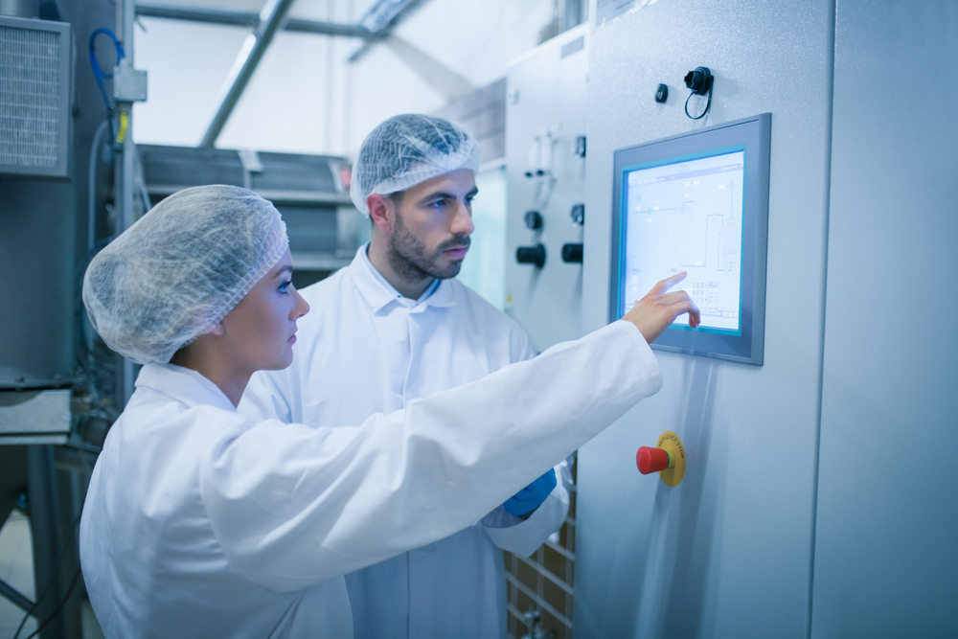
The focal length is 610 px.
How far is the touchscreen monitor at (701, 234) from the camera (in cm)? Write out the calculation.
Opposite edges: (754, 115), (746, 363)
Real size ~ 35.5 cm
Size in the image = sqrt((754 - 746)**2 + (363 - 115)**2) = 248 px
Distance = focal length * real size / size in the image = 610 * 35.5 / 248 = 87.3 cm
